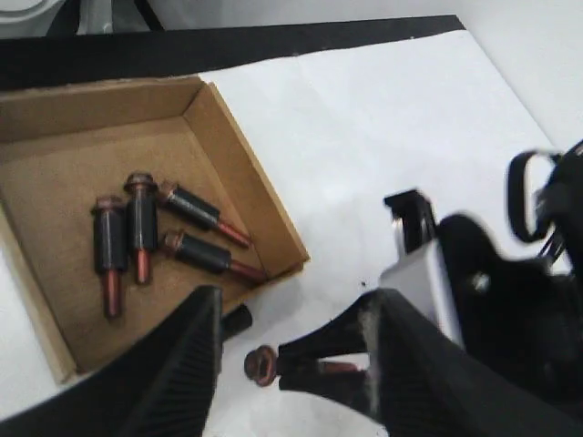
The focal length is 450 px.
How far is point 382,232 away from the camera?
1.325 ft

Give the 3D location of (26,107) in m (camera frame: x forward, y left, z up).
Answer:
(0.258, 0.151, 0.052)

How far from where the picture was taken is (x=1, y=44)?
0.31m

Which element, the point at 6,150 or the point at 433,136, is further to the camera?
the point at 433,136

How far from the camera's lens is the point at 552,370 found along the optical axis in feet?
0.48

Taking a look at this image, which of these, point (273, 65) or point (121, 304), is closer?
point (121, 304)

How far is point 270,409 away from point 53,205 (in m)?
0.18

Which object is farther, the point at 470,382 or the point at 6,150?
the point at 6,150

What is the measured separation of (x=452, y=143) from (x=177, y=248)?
0.37 metres

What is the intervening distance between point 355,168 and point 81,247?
249 mm

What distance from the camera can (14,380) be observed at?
8.88 inches

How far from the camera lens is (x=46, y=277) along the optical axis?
252 mm

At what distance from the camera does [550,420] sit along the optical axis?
0.06 metres

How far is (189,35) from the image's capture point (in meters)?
0.40

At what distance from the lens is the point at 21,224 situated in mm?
257

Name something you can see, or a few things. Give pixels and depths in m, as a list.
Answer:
- held bolt [260, 365]: 0.229 m
- sleeve [238, 319]: 0.282 m

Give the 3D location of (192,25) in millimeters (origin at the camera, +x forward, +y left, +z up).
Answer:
(1106, 243, 424)

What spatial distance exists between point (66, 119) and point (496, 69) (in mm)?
617
